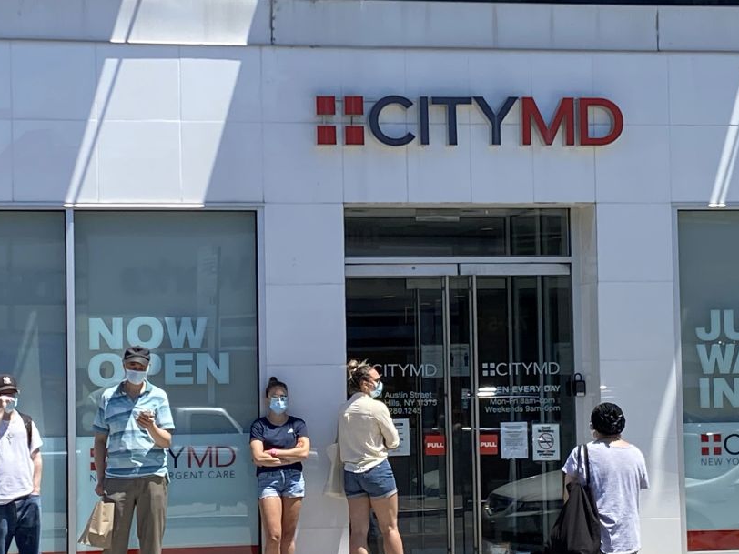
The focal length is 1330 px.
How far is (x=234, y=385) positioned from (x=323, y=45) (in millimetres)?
2918

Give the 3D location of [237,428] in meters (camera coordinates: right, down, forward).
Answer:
(-1.09, 1.24, 10.93)

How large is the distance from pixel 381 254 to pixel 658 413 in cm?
273

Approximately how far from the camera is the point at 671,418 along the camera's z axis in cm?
1134

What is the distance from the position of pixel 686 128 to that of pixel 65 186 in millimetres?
5277

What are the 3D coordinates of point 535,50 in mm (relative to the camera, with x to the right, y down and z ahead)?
(1418, -1933, 11388)

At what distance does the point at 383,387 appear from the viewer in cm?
1142

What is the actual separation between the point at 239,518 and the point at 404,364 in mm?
1924

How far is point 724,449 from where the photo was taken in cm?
1153

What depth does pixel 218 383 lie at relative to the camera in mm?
10967

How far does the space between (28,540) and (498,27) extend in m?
5.69

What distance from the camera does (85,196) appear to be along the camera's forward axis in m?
10.7

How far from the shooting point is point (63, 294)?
35.3 ft

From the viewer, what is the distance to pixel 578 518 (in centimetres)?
775

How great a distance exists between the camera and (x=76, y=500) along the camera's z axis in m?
10.6

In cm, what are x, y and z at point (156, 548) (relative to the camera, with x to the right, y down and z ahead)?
(-158, 201, 984)

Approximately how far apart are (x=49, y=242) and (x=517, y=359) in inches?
161

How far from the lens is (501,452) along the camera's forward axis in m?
11.5
